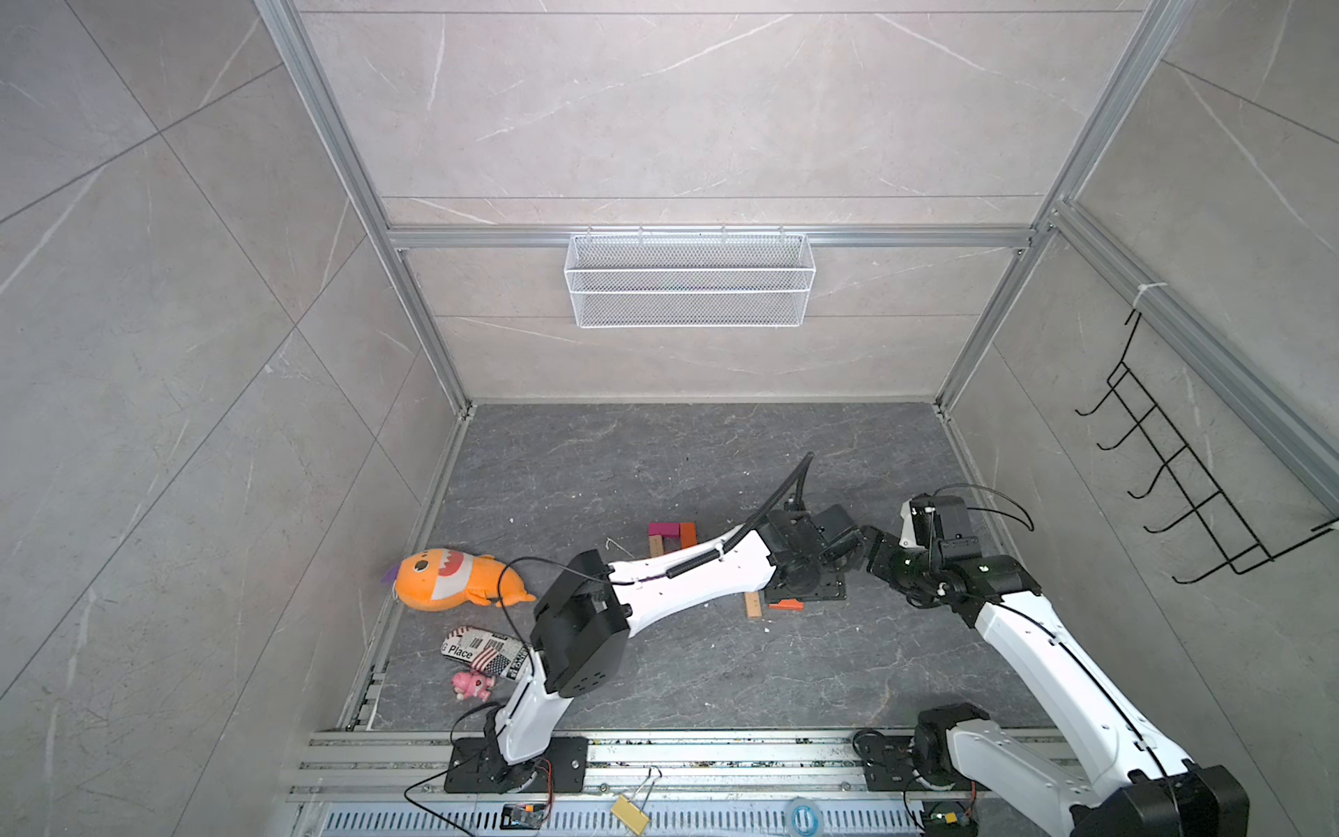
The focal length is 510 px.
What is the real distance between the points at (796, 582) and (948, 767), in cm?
32.4
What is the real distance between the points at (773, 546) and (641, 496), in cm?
52.3
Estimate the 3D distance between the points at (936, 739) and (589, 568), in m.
0.526
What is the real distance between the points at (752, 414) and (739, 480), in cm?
19.8
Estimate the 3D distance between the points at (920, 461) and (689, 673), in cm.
68.0
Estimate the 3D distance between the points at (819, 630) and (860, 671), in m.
0.088
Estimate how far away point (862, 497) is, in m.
1.062
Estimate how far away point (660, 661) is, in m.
0.849
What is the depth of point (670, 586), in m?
0.496
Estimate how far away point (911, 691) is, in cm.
82.2
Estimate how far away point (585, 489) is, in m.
1.077
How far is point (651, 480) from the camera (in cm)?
108.9
